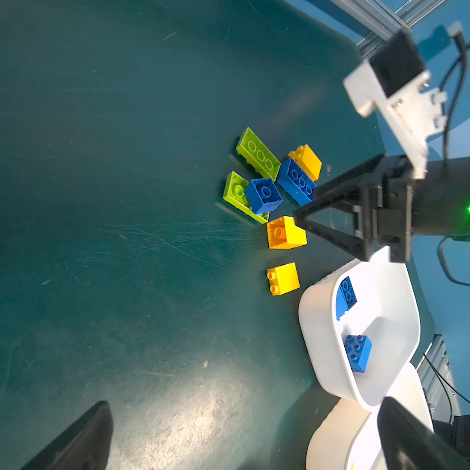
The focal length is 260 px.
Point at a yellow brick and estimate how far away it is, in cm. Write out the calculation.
Pixel: (303, 155)
Endpoints: (296, 149), (319, 173)
Apparent size = √((319 - 296)² + (173 - 149)²) = 33 px
Actual size ≈ 4.5 cm
Depth = focal length · actual size / apparent size = 260 · 4.5 / 33 = 35.5 cm
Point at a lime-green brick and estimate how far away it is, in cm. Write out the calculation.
Pixel: (251, 147)
Endpoints: (240, 137), (277, 173)
Apparent size = √((277 - 240)² + (173 - 137)²) = 52 px
Actual size ≈ 6.6 cm
Depth = focal length · actual size / apparent size = 260 · 6.6 / 52 = 33.0 cm
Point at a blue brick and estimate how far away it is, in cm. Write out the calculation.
Pixel: (261, 191)
Endpoints: (255, 179), (270, 211)
Apparent size = √((270 - 255)² + (211 - 179)²) = 35 px
Actual size ≈ 3.9 cm
Depth = focal length · actual size / apparent size = 260 · 3.9 / 35 = 29.0 cm
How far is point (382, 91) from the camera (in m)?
0.176
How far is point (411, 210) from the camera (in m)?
0.190
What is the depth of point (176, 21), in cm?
29.5
